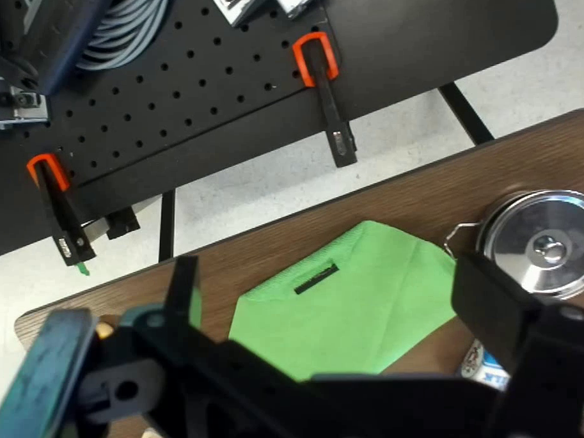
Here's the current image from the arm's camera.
Relative to the camera, the lid at [524, 257] sits at a depth of 41.9 centimetres.
The segment joining the spot at pixel [297, 329] and the lid at [524, 257] has a length of 22.1 centimetres.
From where the picture was taken, the spot at pixel [290, 242] is about 47.3 centimetres away.
In camera coordinates, the spot at pixel [297, 329] has a depth of 49.0 centimetres.
Measured from the camera, the spot at pixel [340, 405] is 8.4 centimetres away.
When the spot at pixel [102, 419] and the spot at pixel [50, 266] are compared by camera distance, the farther is the spot at pixel [50, 266].
The camera depth at the spot at pixel [248, 43] is 39.4 centimetres.
The direct distance between the spot at pixel [340, 405] and the spot at pixel [290, 242] works out to 38.9 centimetres.
